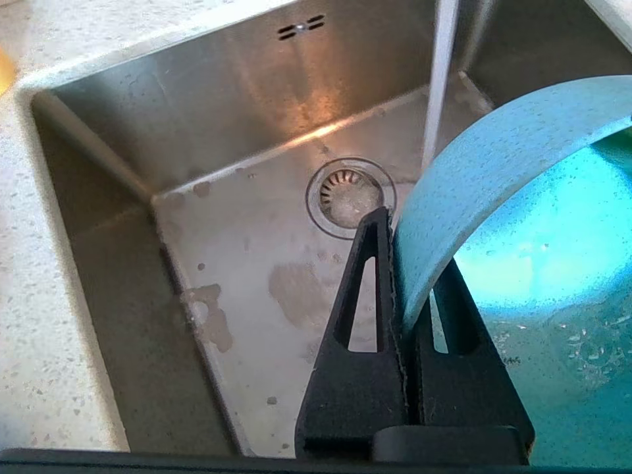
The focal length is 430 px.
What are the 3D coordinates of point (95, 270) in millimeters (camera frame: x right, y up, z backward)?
(-168, -26, -342)

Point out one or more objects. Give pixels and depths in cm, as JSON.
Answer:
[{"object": "drain", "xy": [350, 197], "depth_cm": 55.5}]

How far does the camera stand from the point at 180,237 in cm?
54.4

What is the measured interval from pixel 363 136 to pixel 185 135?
9.14 inches

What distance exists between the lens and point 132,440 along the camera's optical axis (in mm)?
282

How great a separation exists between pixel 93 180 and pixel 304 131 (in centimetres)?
26.0

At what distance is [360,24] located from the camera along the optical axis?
0.449 meters

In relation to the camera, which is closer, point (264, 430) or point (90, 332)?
point (90, 332)

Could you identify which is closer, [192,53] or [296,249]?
[192,53]

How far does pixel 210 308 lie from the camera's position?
20.07 inches

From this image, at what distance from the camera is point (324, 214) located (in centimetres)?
54.9

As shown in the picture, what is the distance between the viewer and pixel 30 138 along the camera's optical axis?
0.355m

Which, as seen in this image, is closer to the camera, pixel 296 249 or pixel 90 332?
pixel 90 332

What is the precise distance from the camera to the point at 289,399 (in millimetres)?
469

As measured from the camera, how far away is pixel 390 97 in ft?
1.905

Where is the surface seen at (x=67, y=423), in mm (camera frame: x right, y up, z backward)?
(-150, -113, -270)

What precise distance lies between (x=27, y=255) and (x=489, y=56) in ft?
1.743

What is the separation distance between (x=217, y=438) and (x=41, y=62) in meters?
0.369
